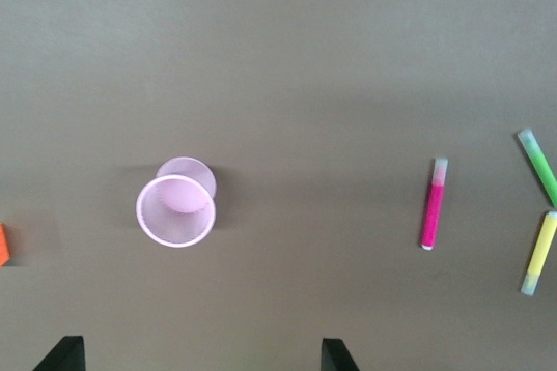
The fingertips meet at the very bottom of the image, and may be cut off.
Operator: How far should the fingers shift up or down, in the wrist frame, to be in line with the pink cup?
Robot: Up by 3.9 cm.
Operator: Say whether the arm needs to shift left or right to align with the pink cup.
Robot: Left.
